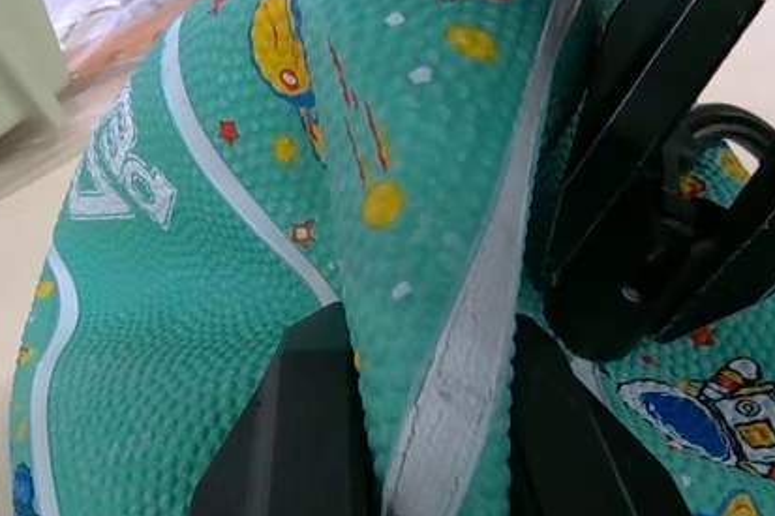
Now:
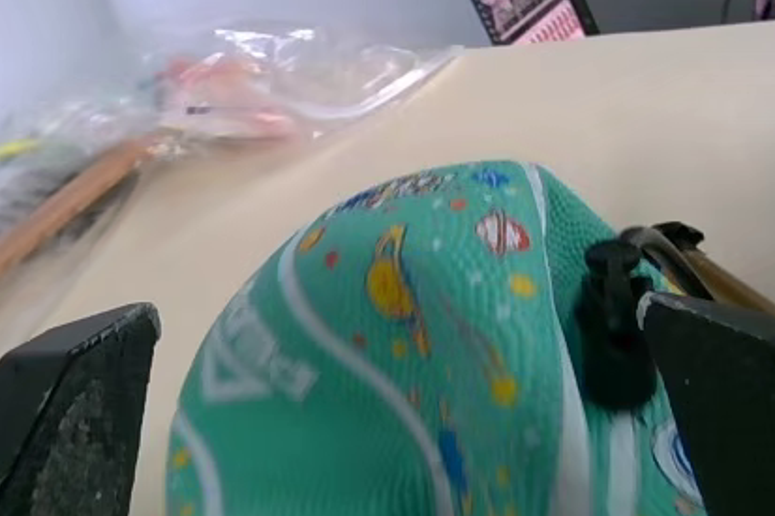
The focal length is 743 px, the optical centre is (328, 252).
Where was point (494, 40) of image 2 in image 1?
out of view
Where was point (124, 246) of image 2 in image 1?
hidden
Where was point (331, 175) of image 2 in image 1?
hidden
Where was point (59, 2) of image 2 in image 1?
out of view
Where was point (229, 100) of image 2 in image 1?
out of view
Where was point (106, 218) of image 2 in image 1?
hidden
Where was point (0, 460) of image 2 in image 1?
on the gripper
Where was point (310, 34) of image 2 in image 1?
out of view
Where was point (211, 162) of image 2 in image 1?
out of view
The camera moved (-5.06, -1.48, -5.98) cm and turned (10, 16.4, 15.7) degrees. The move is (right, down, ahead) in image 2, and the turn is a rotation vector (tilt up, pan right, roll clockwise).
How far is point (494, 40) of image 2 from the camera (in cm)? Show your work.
In image 1: out of view, so can't triangulate
Estimated depth: about 104.8 cm
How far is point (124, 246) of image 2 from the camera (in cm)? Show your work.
In image 1: hidden, so can't triangulate
Estimated depth: about 52.7 cm
